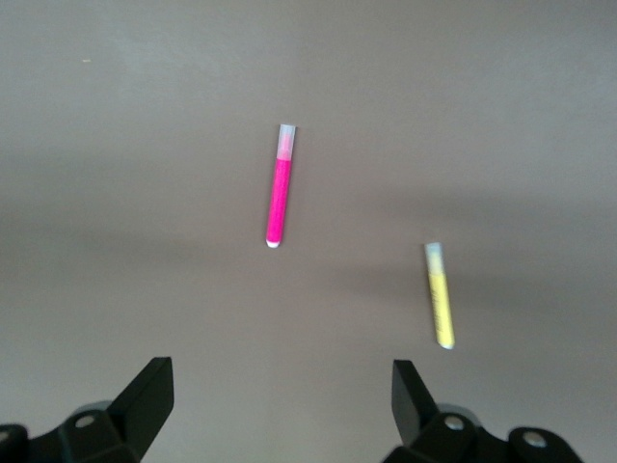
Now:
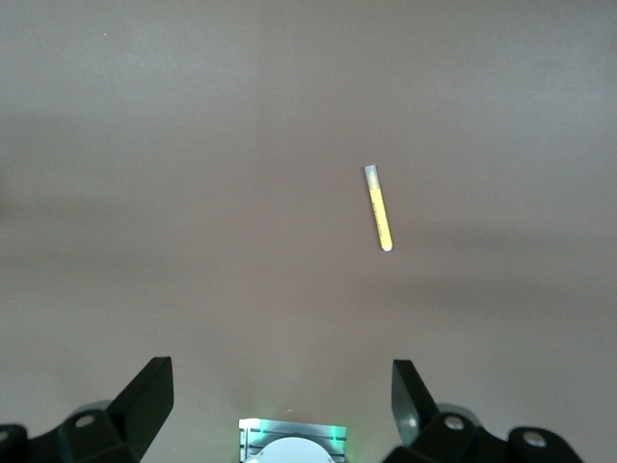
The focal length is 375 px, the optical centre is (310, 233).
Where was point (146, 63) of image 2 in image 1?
[141, 100]
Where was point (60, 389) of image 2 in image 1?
out of view
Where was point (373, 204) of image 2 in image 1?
[433, 288]
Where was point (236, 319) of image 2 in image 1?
[250, 416]
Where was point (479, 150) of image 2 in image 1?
[579, 229]
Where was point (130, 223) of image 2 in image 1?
[119, 299]
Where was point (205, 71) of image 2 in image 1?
[221, 114]
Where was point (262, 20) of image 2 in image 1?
[302, 49]
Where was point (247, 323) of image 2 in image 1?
[263, 421]
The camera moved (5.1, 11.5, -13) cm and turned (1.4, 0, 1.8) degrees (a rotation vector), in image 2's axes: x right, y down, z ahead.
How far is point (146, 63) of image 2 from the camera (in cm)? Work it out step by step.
In image 1: (141, 100)
Lens distortion: small
Corrected for the turn = (141, 100) rotated by (-1.4, 0, -1.8) degrees = (138, 116)
Disparity in y = 116 - 63 = 53 px
Pixels from centre = 116 - 233 = -117 px
Depth = (focal length * move down - pixels from centre * move ahead) / disparity = (375 * 11.5 - (-117) * (-13)) / 53 = (4312.5 - 1521) / 53 = 2791.5 / 53 = 52.7 cm
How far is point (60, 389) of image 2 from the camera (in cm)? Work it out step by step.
In image 1: out of view, so can't triangulate
Depth by eye: about 67.1 cm
